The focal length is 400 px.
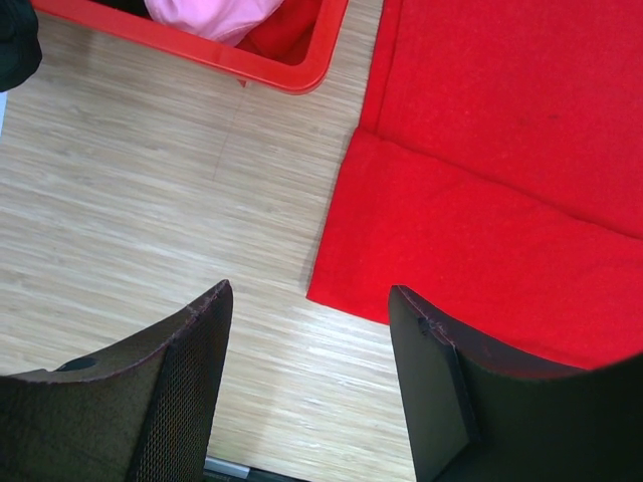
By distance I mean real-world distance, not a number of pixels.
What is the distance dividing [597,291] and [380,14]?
277 mm

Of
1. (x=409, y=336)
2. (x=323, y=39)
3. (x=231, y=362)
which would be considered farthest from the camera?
(x=231, y=362)

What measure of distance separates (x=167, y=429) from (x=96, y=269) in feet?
0.922

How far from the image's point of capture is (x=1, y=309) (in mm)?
324

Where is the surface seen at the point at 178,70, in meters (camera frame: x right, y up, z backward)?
(-0.109, 0.131, -0.297)

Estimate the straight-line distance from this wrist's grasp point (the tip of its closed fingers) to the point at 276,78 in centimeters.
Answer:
13.4

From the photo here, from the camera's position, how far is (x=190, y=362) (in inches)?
3.80

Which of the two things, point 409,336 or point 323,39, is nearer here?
point 409,336

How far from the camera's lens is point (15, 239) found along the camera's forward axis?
31.6 centimetres

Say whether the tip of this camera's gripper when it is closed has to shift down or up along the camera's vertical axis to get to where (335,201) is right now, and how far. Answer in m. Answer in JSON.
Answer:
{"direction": "up", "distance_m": 0.051}

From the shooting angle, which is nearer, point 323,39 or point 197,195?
point 323,39

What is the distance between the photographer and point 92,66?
0.974 ft

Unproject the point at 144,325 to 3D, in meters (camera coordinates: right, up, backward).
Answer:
(-0.147, -0.068, -0.324)

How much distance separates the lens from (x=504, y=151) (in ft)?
0.991

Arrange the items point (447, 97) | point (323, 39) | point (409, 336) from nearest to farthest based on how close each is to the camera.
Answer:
point (409, 336), point (323, 39), point (447, 97)

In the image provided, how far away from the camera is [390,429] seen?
0.336m

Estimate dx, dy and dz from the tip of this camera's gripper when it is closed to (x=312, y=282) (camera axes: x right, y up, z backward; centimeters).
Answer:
(-0.4, -1.3, -16.8)

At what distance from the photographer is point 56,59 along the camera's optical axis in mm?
296

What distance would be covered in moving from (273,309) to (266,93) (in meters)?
0.169

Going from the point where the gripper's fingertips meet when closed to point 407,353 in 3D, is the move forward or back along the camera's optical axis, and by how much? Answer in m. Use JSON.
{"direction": "back", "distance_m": 0.030}

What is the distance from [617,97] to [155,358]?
362 mm

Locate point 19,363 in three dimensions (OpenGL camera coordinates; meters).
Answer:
(-0.256, -0.101, -0.330)

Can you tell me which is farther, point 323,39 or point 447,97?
point 447,97

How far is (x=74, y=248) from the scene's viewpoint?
0.316 metres

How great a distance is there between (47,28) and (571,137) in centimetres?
40.5

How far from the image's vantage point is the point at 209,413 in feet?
0.376

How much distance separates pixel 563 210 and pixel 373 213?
15.0 centimetres
